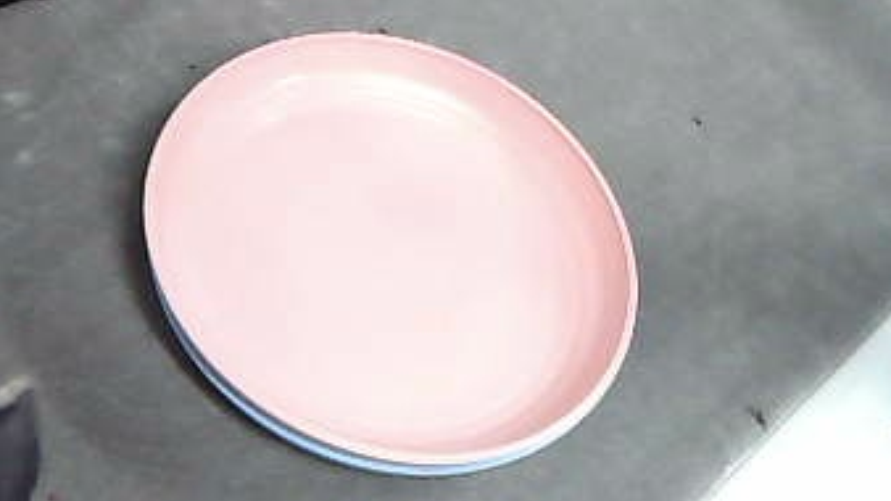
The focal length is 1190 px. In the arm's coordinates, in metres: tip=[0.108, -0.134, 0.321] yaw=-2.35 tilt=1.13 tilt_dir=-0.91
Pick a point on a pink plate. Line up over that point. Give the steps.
Pink plate: at (394, 243)
Where the gripper would land: below the image
Error right in the image: about 0.038 m
Error up in the image: about 0.239 m
Image right, in the arm's axes = (cos(yaw), sin(yaw)) = (cos(-2.35), sin(-2.35)) = (-0.703, -0.711)
Image up, in the arm's axes = (-sin(yaw), cos(yaw)) = (0.711, -0.703)
Move = error right * image right + error up * image up = 0.038 * (-0.703, -0.711) + 0.239 * (0.711, -0.703) = (0.143, -0.195) m
Goal = tip + move = (0.108, -0.134) + (0.143, -0.195) = (0.251, -0.329) m
Length of the move = sqrt(0.143^2 + (-0.195)^2) = 0.242 m
Lined up before the move (within 0.02 m)? 0.242 >= 0.02, so no
